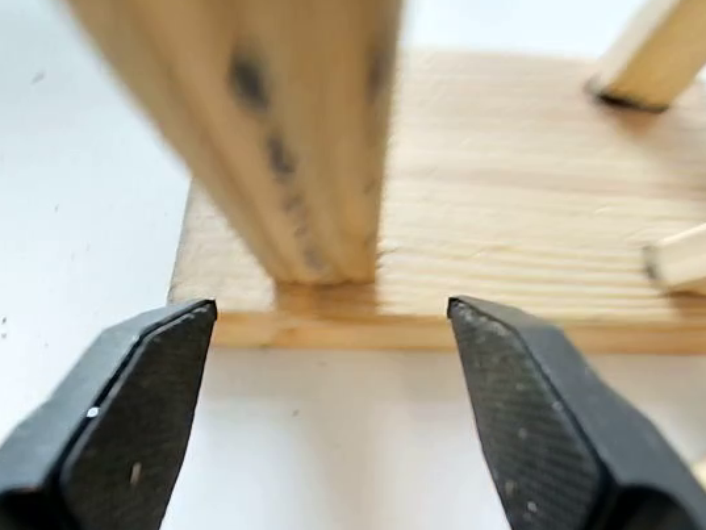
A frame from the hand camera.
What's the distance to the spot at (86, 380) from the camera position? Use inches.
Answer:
2.3
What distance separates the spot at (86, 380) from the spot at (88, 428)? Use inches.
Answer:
0.3
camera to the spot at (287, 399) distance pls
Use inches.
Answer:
5.0
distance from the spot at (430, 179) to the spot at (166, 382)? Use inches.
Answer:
4.5
